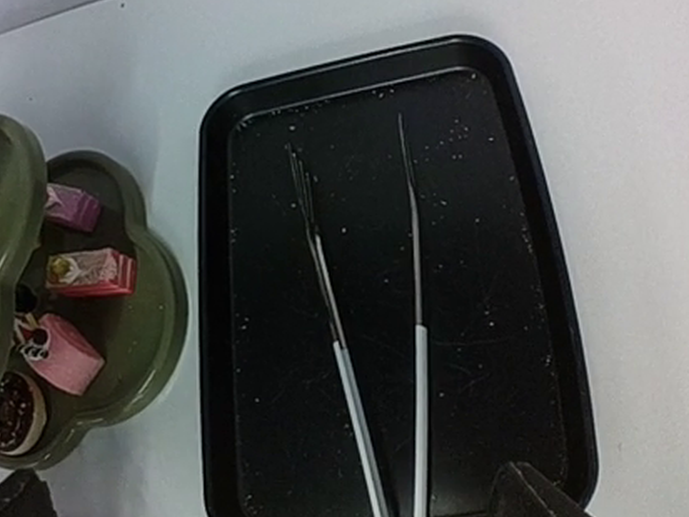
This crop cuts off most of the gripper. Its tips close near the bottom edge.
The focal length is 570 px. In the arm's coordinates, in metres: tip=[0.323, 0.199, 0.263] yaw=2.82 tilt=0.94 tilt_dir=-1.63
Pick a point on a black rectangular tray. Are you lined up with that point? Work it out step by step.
Black rectangular tray: at (511, 401)
Spot straight below the gripper: (417, 467)
Gap right in the picture ≈ 0.058 m
Gap up in the picture ≈ 0.034 m
Picture right, in the arm's axes = (cos(yaw), sin(yaw)) = (cos(2.82), sin(2.82)) = (-0.949, 0.316)
Picture up, in the arm's axes = (-sin(yaw), cos(yaw)) = (-0.316, -0.949)
Move = gap right × picture right + gap up × picture up = 0.058 × (-0.949, 0.316) + 0.034 × (-0.316, -0.949) = (-0.066, -0.014) m
New position = tip + move = (0.323, 0.199) + (-0.066, -0.014) = (0.257, 0.185) m
Distance to move = √((-0.066)² + (-0.014)²) = 0.067 m
Lined up (within 0.02 m)? 0.067 ≥ 0.02, so no
